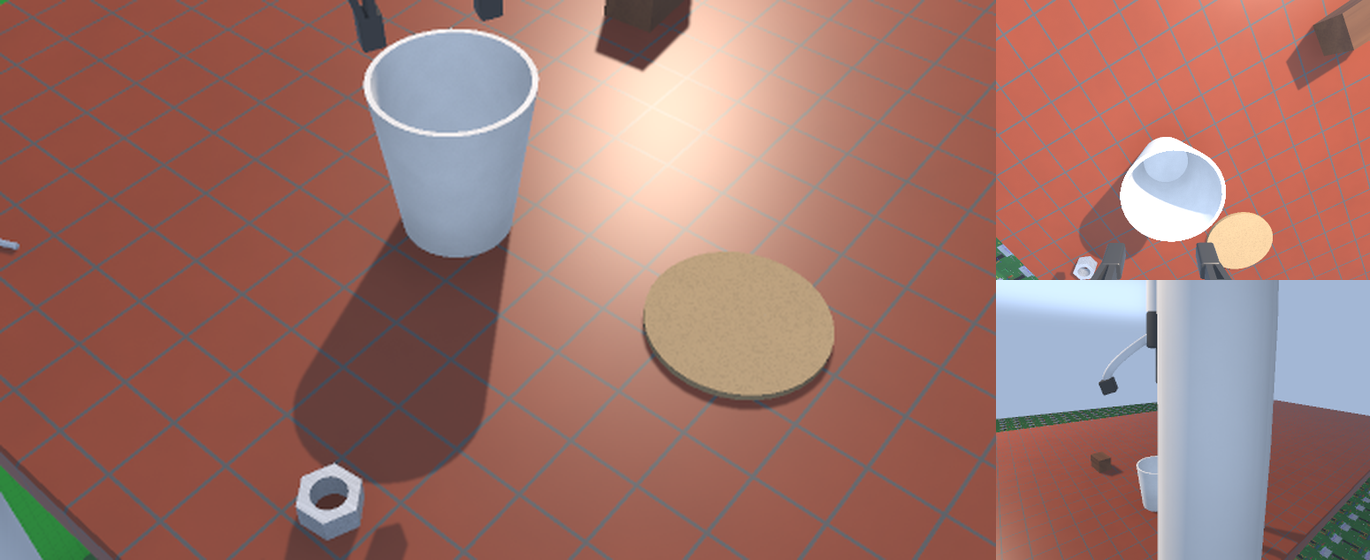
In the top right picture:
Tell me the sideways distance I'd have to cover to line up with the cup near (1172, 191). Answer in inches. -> 0.5 in right.
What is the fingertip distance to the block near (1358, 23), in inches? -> Roughly 10.0 in.
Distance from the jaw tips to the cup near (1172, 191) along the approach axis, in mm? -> Roughly 109 mm.
